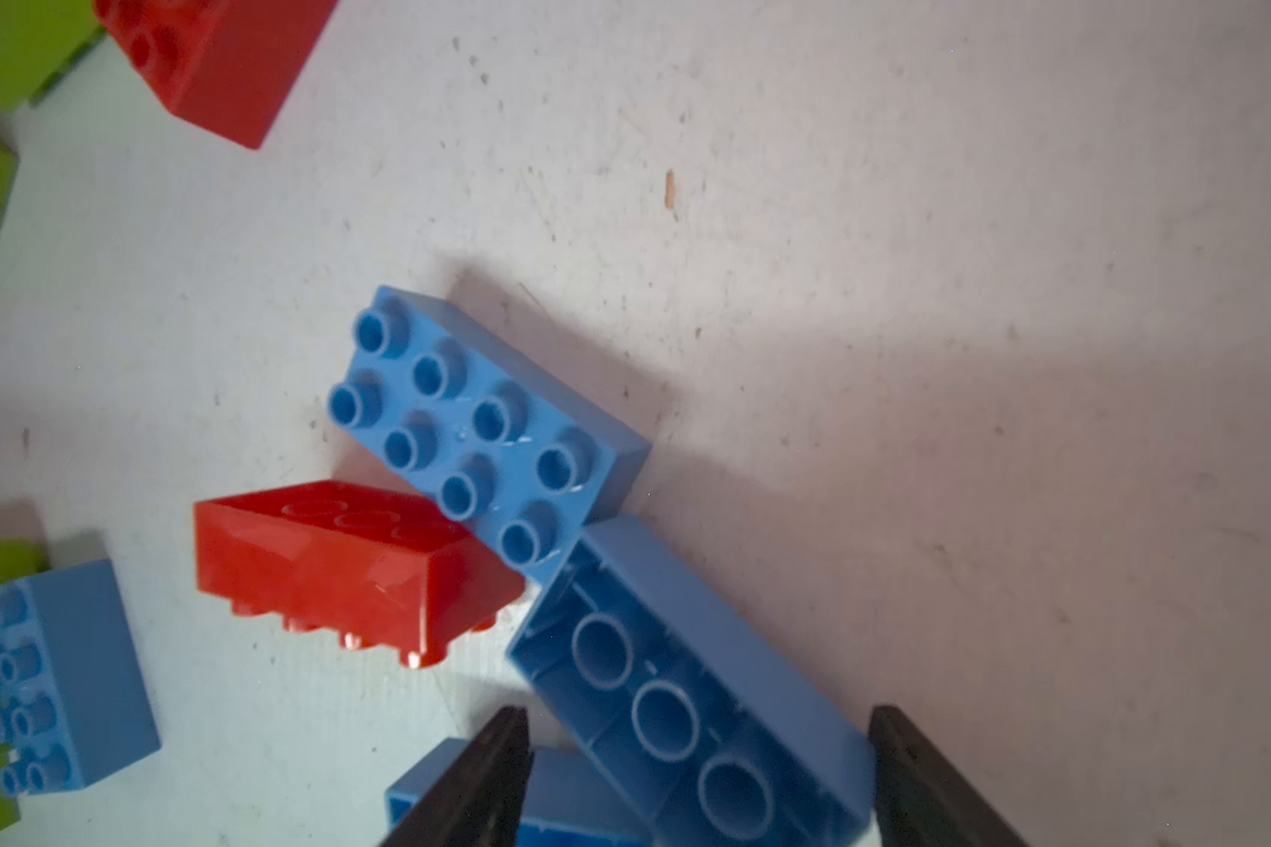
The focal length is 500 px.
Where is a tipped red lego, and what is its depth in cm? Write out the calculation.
Pixel: (350, 559)
Edge pixels: (194, 514), (502, 609)
Span in the image = sqrt((502 - 194)^2 + (609 - 514)^2) = 322 px
Real span ≈ 7.0 cm
Depth = focal length * real span / span in the image = 500 * 7.0 / 322 = 10.9 cm
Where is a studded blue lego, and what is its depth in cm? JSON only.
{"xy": [483, 419], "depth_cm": 10.2}
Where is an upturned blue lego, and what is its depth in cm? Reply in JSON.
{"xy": [684, 714], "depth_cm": 9.1}
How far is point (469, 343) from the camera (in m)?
0.105
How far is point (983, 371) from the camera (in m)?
0.093
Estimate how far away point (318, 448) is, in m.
0.140
